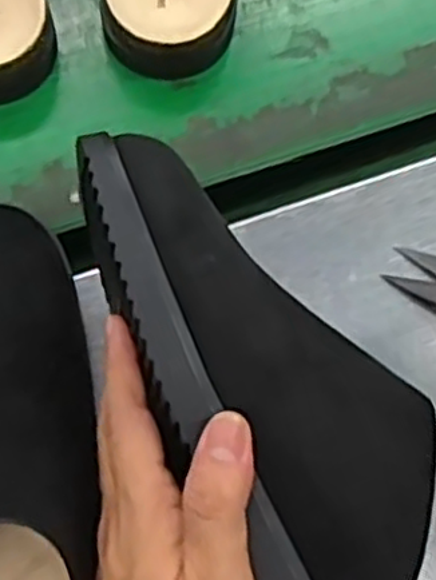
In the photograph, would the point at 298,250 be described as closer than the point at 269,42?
Yes

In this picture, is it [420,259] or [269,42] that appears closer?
[420,259]

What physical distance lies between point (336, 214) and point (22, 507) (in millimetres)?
220

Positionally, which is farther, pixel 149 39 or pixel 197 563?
pixel 149 39

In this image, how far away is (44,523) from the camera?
300 millimetres

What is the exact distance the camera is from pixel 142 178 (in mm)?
311

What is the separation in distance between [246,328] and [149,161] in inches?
2.92

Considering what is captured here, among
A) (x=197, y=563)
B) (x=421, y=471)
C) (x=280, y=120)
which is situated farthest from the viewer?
(x=280, y=120)

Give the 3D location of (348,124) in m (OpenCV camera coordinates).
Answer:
(0.075, -0.095, 0.479)

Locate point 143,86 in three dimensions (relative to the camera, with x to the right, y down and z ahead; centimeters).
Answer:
(-4.3, -11.9, 48.1)

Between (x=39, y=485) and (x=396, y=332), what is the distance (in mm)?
198

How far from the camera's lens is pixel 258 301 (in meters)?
0.310

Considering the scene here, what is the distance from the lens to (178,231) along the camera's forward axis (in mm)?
307

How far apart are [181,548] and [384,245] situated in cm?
21.2

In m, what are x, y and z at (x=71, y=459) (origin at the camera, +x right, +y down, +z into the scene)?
(-0.055, 0.063, 0.318)

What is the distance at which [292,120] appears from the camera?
477mm

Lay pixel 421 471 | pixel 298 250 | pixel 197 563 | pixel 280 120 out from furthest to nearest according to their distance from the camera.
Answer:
pixel 280 120, pixel 298 250, pixel 421 471, pixel 197 563

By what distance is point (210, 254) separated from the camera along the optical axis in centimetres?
30.9

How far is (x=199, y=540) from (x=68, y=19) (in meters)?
0.336

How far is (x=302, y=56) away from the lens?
1.619 ft

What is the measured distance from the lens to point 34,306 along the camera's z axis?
0.361 metres

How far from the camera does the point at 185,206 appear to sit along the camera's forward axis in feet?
1.024

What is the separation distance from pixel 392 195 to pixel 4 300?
20.8cm
